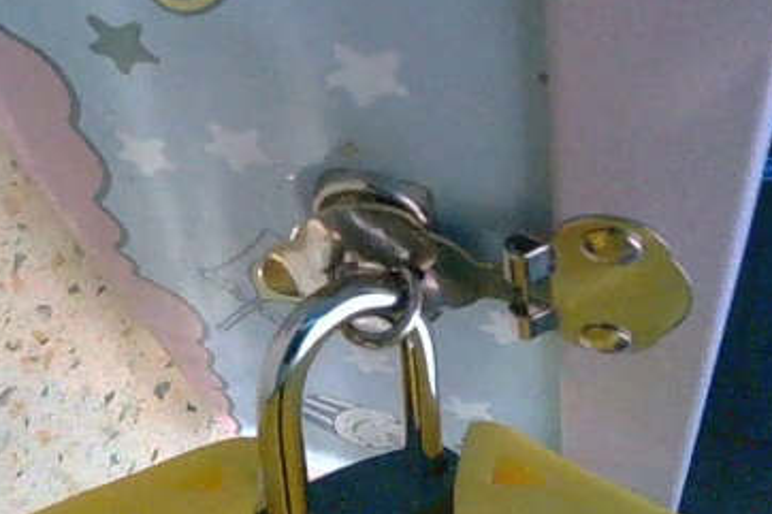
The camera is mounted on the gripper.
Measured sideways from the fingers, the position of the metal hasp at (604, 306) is 2.5 centimeters right.
